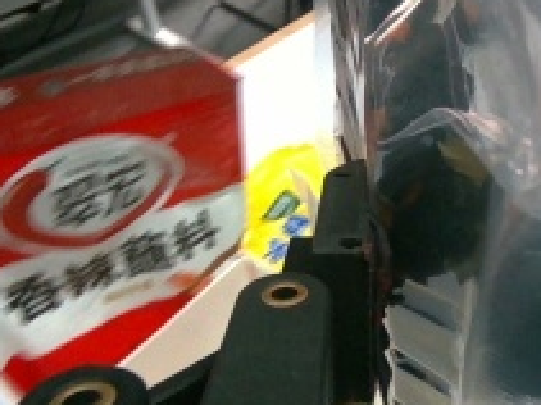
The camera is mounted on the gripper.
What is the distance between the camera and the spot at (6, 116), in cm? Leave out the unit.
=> 24.1
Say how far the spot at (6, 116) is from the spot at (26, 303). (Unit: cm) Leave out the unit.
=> 10.8
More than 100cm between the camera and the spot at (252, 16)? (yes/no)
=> yes
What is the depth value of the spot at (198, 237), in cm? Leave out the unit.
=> 33.0
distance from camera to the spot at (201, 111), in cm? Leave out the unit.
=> 28.2
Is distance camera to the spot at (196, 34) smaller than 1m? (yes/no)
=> no
